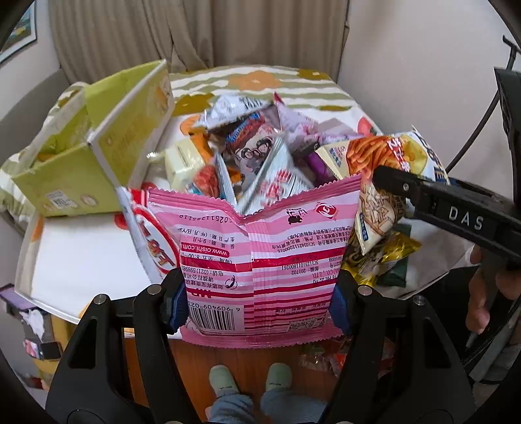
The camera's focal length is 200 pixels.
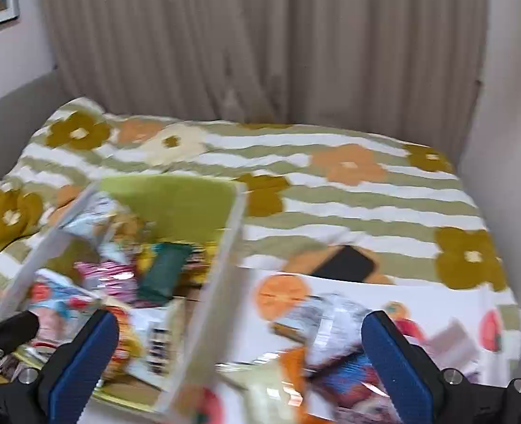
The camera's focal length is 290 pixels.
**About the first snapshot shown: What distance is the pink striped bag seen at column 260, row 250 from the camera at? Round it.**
about 8 centimetres

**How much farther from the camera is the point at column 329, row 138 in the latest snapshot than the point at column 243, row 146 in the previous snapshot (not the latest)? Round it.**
91 centimetres

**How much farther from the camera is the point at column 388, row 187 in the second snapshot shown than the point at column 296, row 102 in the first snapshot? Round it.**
12 centimetres

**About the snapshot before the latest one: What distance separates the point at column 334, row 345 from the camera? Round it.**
about 52 centimetres

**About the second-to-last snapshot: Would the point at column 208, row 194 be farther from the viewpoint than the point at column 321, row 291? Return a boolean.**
true

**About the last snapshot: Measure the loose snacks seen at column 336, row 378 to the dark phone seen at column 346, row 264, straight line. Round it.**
about 45 centimetres

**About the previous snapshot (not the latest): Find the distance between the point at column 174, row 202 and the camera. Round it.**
about 9 centimetres

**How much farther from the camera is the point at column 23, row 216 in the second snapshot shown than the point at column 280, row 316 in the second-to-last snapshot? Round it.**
65 centimetres

